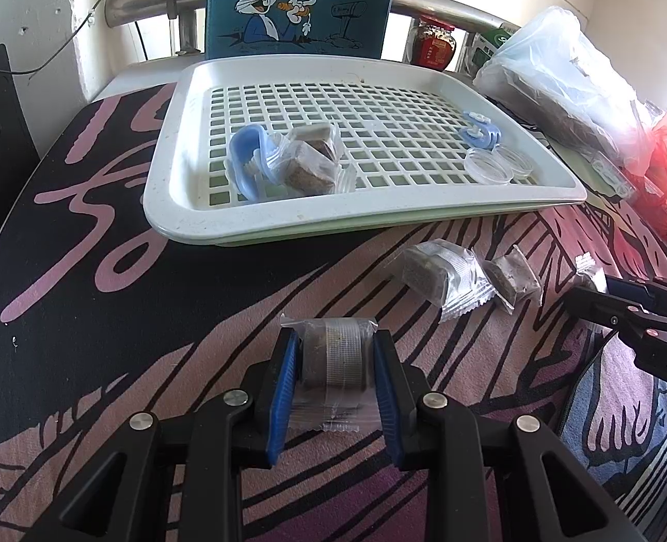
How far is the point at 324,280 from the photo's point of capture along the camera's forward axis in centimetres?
15.4

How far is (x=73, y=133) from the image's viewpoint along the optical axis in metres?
0.211

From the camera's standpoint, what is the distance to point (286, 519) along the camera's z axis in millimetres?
86

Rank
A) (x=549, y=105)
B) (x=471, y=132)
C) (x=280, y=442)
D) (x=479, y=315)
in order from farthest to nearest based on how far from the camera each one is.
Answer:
(x=549, y=105) > (x=471, y=132) > (x=479, y=315) > (x=280, y=442)

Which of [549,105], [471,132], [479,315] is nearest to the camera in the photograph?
[479,315]

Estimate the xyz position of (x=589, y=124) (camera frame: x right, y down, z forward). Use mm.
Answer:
(376, -208, 313)

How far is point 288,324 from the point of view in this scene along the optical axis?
4.77 inches

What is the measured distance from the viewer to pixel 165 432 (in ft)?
0.216

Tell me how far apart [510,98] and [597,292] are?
37.3 cm

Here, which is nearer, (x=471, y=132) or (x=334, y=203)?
(x=334, y=203)

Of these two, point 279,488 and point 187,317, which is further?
point 187,317

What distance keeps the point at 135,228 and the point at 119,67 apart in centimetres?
45.5

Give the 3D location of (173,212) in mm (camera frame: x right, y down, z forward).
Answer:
(-67, -24, 119)

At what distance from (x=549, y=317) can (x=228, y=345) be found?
0.176 metres

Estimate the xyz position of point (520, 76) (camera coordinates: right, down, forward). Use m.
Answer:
(0.284, -0.291, 0.351)

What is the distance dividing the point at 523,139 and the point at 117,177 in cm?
35.1

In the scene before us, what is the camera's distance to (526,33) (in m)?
0.315

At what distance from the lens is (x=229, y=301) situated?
0.454ft

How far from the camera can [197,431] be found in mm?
63

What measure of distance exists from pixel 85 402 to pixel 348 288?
134 mm

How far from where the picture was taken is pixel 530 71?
0.353 metres

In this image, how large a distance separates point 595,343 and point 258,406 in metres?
0.202

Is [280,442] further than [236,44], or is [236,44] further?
[236,44]
